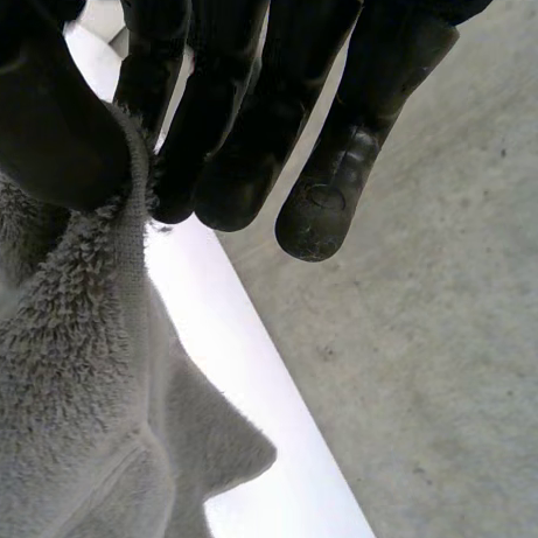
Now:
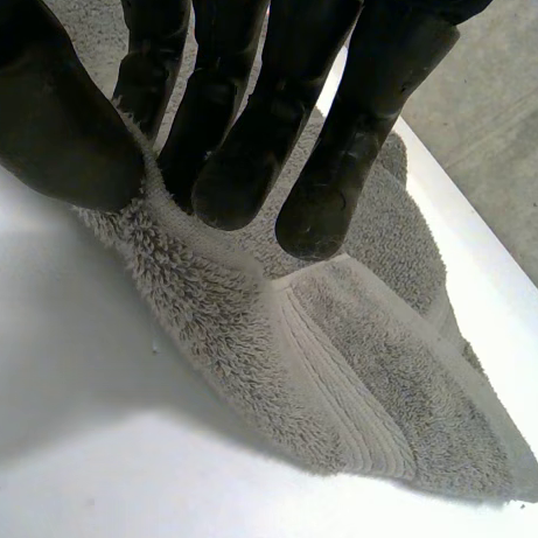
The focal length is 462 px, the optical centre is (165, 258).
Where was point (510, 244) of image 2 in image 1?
[271, 330]
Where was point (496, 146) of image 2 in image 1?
[267, 254]
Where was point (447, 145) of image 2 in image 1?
[236, 247]
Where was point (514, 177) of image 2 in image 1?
[276, 280]
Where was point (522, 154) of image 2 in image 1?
[282, 263]
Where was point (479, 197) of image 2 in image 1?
[254, 291]
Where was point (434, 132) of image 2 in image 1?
[228, 235]
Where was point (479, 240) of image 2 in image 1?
[245, 328]
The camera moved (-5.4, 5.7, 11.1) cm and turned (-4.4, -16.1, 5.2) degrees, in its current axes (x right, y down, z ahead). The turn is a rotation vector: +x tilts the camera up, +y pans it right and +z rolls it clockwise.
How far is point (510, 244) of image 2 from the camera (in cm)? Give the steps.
In image 1: (271, 330)
Lens distortion: too large to triangulate
Estimated depth ≈ 60.2 cm
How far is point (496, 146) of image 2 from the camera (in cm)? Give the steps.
In image 1: (267, 254)
Lens distortion: too large to triangulate
Estimated depth ≈ 60.6 cm
